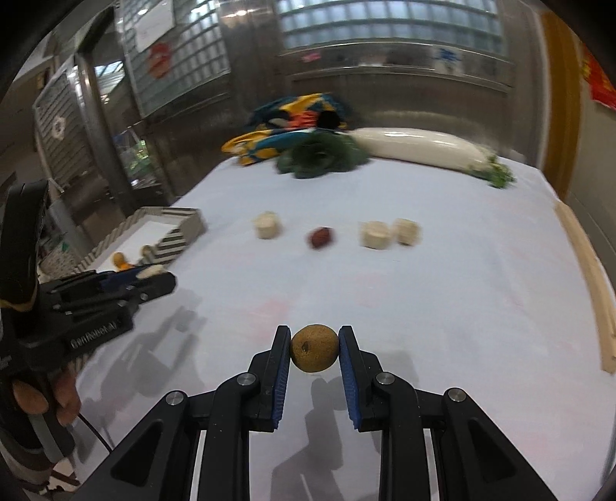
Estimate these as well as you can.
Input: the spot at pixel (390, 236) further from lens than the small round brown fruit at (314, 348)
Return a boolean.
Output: True
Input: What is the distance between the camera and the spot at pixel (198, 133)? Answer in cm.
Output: 77.5cm from the camera.
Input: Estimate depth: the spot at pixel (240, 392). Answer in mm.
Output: 70mm.
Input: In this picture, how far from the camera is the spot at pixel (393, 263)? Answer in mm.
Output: The camera is 222mm from the spot at pixel (393, 263).
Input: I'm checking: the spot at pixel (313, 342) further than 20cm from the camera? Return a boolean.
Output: False
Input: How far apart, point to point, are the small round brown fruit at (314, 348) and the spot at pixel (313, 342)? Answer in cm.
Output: Roughly 0.3cm in a straight line.
